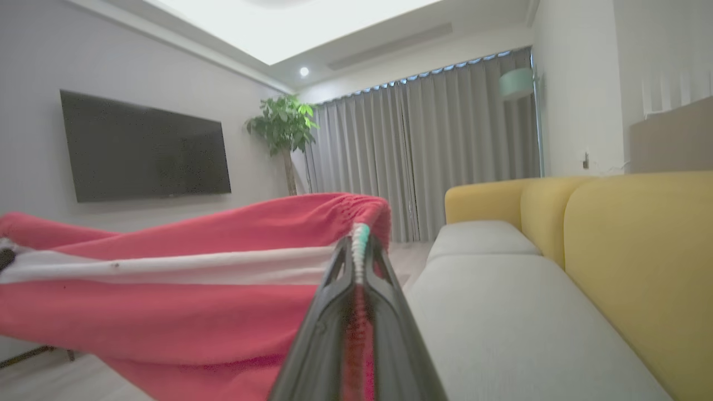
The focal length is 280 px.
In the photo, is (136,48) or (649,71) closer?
(649,71)

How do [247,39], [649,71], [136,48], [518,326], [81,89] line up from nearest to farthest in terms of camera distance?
1. [518,326]
2. [649,71]
3. [81,89]
4. [136,48]
5. [247,39]

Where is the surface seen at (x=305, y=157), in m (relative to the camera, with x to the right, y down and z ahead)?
(-0.762, -0.969, 4.054)

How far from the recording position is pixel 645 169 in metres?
1.079

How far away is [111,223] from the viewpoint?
186.2cm

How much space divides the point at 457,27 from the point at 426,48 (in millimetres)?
428

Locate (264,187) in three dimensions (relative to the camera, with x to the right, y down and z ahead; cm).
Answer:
(-109.2, -41.2, 323.0)

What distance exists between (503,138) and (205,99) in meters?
3.107

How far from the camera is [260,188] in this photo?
3.179 meters

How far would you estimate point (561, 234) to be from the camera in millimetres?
1222

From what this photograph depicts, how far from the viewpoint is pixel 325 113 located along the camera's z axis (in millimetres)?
3868

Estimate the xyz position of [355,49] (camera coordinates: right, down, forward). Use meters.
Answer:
(-0.018, -1.971, 3.089)

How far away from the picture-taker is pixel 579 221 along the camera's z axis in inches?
38.37

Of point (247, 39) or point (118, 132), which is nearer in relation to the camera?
point (118, 132)

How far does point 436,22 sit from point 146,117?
2.784 m

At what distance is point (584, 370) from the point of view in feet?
1.530

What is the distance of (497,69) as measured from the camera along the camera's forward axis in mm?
2981

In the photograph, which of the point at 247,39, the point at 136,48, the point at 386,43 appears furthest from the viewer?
the point at 386,43

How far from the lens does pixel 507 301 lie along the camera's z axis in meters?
0.759

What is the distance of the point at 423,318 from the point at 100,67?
8.669ft

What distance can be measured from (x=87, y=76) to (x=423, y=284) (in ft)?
8.290

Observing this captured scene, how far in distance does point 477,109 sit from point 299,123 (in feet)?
6.697

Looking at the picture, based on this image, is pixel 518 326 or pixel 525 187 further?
pixel 525 187
